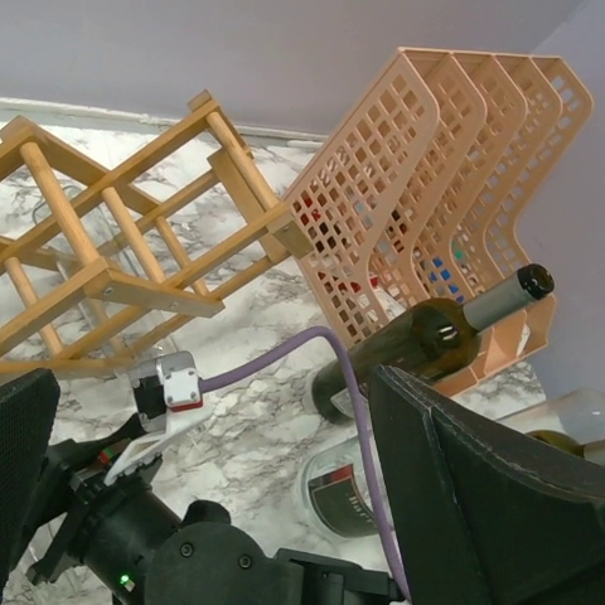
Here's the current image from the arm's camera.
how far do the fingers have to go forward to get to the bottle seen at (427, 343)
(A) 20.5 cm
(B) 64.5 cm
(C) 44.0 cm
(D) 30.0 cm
A
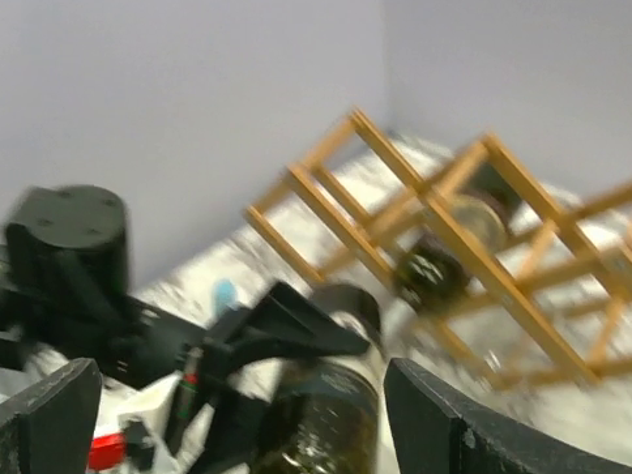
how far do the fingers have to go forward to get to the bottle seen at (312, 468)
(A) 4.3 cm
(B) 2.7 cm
A
